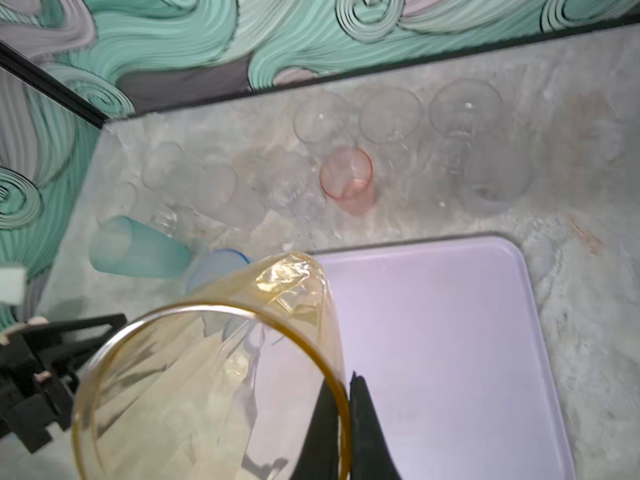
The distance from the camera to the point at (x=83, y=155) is 73.8 centimetres.
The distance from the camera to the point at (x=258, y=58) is 54.9 centimetres.
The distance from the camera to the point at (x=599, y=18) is 38.8 centimetres.
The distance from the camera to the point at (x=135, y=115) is 71.8 centimetres.
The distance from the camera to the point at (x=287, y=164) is 49.8 centimetres.
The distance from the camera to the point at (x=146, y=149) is 64.5 centimetres.
